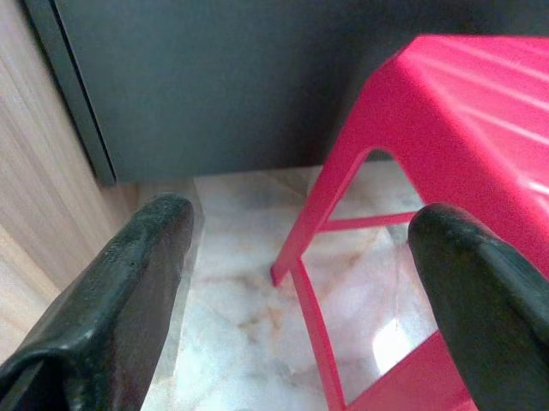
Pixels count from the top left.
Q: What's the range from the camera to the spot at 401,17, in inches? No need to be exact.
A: Around 13 in.
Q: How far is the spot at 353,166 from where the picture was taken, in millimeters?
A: Estimated at 334 mm.
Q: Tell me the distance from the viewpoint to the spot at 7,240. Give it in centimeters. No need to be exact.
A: Around 24 cm.
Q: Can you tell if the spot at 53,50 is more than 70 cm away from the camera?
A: no
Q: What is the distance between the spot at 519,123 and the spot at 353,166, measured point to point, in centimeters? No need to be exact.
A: That's roughly 14 cm.
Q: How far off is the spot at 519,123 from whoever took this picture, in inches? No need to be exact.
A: Roughly 9 in.
